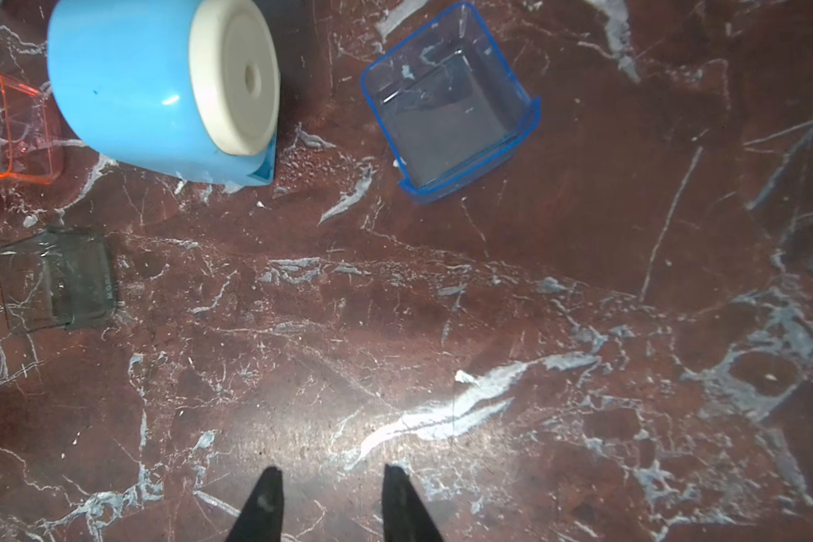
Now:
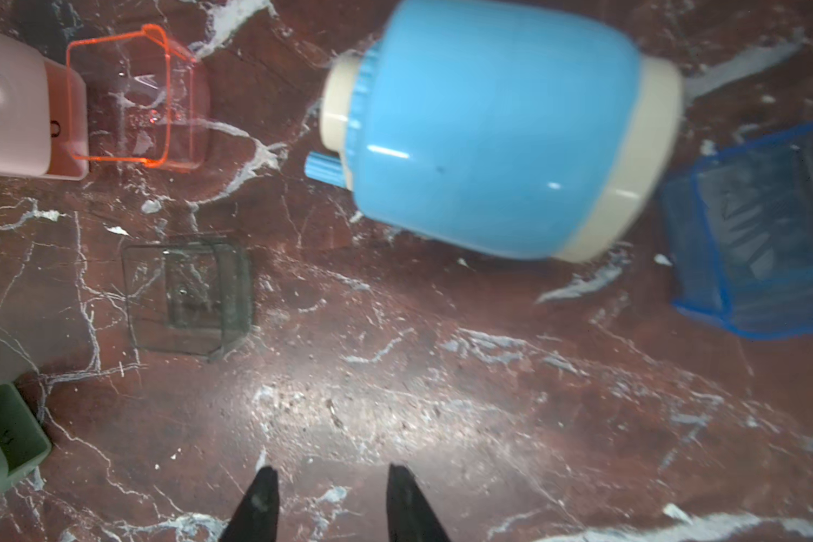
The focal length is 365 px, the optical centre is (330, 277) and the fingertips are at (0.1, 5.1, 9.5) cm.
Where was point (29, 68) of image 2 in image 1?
out of view
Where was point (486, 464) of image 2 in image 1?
[314, 376]
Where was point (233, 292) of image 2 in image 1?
[98, 276]
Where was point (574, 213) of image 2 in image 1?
[189, 117]
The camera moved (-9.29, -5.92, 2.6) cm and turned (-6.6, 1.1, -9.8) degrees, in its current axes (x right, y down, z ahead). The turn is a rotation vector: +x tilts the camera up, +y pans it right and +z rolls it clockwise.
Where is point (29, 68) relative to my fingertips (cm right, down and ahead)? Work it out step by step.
Same point in image 1: out of view, so can't triangulate
Estimated depth ≈ 16.4 cm
Right of the camera ≈ -13.6 cm
Down from the camera ≈ -8.7 cm
From the fingertips = (right, down, depth) − fingertips = (-13.6, -8.7, 16.4) − (0.1, 5.1, 9.5) = (-13.7, -13.8, 6.9) cm
If I closed now, would that point be between the fingertips? no
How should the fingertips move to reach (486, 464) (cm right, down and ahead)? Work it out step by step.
Same point in image 1: (314, 376)
Lens distortion: small
Corrected for the turn = (314, 376) rotated by (6.6, -1.1, 9.8) degrees = (295, 328)
Disparity in x = 295 − 486 = -191 px
Pixels from centre = 295 − 330 = -35 px
Depth = (focal length × move right − pixels from centre × move ahead) ÷ disparity = (365 × (-9.29) − (-35) × 2.6) ÷ (-191) = (-3390.85 − (-91)) ÷ (-191) = -3299.85 ÷ (-191) = 17.3 cm
Right of the camera ≈ 7.4 cm
Down from the camera ≈ 8.3 cm
From the fingertips = (right, down, depth) − fingertips = (7.4, 8.3, 17.3) − (0.1, 5.1, 9.5) = (7.3, 3.2, 7.8) cm
If I closed now, would that point be between the fingertips? no
